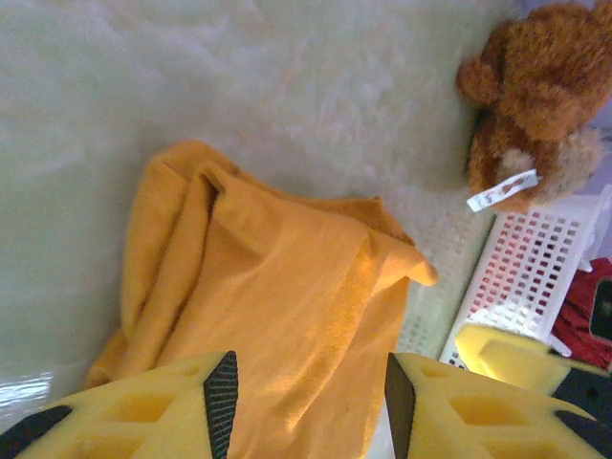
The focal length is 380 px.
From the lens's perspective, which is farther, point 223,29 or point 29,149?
point 223,29

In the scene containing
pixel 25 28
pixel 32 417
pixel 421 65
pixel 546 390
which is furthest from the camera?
pixel 421 65

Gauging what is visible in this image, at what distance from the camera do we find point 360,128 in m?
0.228

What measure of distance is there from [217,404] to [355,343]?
180 millimetres

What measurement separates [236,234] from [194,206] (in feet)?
0.058

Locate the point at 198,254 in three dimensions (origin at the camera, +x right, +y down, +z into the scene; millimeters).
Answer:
(-39, 9, 135)

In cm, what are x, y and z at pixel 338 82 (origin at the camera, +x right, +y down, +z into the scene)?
(1.7, -7.9, 20.3)

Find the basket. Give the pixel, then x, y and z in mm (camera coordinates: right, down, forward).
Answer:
(535, 269), at (264, 46, 428)

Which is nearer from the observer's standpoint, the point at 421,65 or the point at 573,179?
the point at 421,65

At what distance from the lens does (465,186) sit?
382 mm

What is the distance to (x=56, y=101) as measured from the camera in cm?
11.5

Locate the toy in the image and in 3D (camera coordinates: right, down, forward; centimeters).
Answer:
[535, 96], at (17.4, -10.1, 28.2)

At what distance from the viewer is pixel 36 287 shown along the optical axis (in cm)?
12.8

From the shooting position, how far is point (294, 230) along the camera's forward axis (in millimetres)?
154

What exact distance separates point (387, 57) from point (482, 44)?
13.7 centimetres

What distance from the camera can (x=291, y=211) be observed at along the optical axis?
15.3 centimetres

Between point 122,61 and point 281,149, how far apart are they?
0.082m

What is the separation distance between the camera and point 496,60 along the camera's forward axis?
308 millimetres

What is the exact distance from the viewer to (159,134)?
14.2 centimetres
